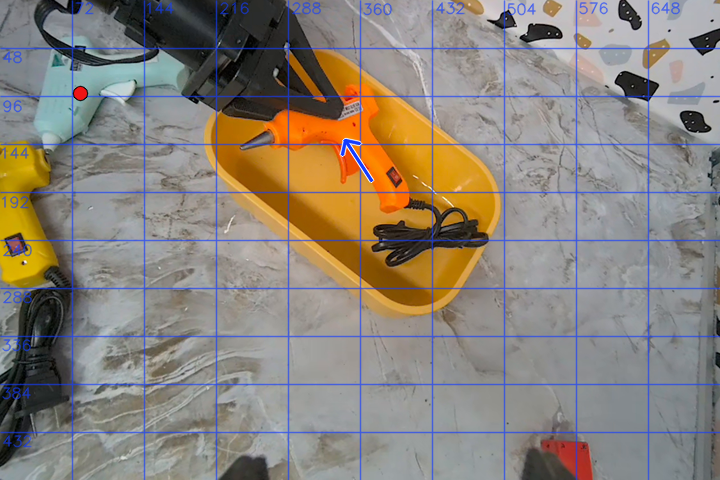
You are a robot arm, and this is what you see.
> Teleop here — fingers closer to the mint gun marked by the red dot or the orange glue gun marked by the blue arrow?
orange glue gun
